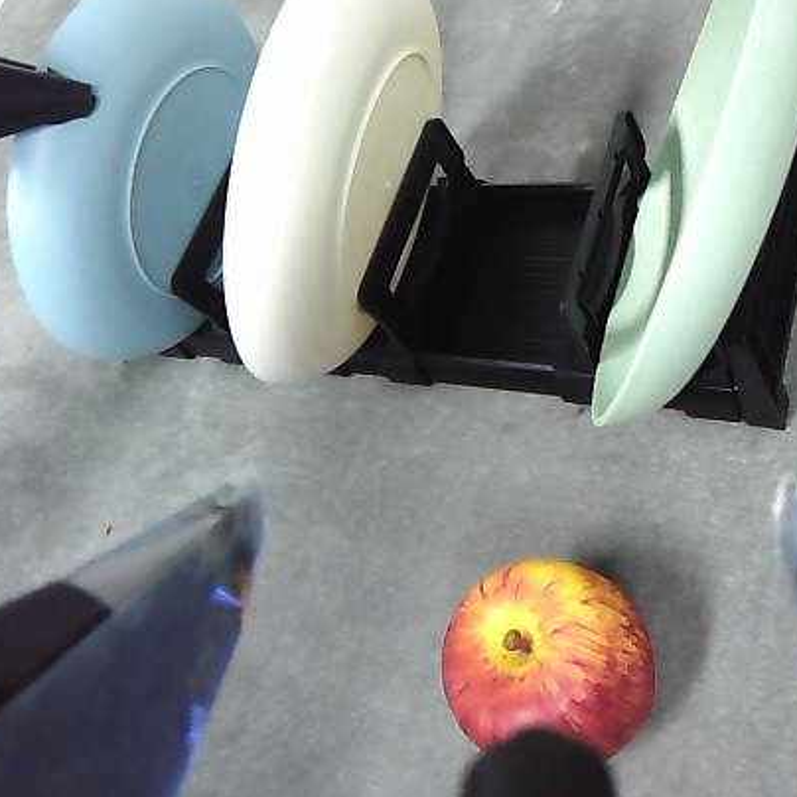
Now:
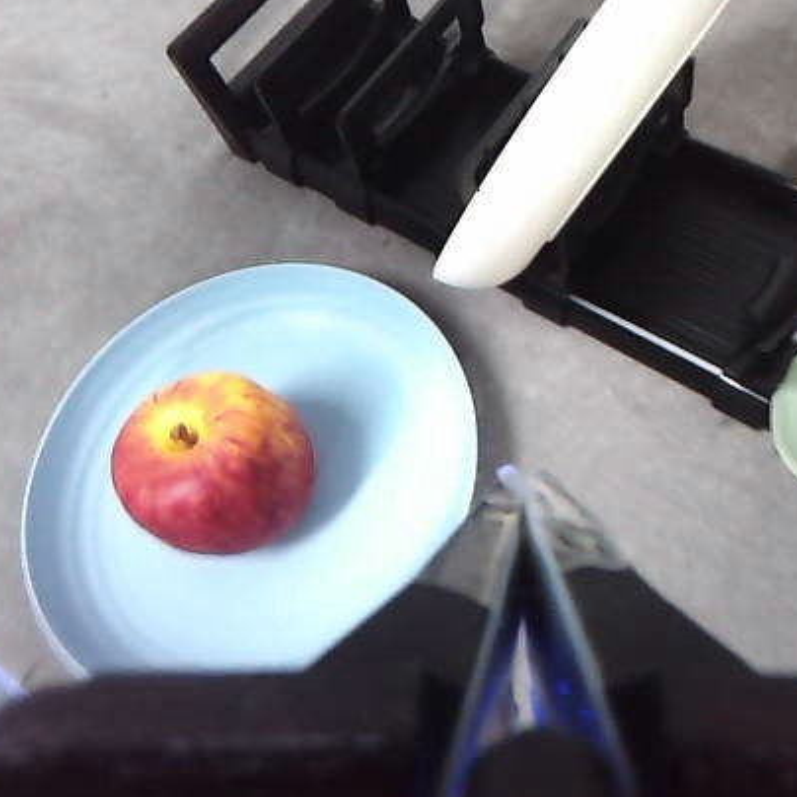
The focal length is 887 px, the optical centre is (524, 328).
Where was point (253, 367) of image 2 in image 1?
hidden
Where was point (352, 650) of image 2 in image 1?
on the gripper
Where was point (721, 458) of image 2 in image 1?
[585, 444]
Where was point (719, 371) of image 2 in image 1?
[550, 368]
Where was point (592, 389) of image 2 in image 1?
[465, 428]
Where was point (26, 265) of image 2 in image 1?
out of view
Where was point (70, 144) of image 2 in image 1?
[9, 399]
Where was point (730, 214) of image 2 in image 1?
[540, 232]
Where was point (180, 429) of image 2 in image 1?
hidden
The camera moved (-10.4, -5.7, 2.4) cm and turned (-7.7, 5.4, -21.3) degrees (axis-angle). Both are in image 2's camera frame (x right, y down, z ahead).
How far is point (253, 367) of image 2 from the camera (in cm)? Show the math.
Match in image 1: hidden, so can't triangulate
Depth ~ 42.5 cm
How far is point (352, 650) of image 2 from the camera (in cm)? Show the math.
Match in image 1: it moves with the camera, so can't triangulate
Depth ~ 8.1 cm
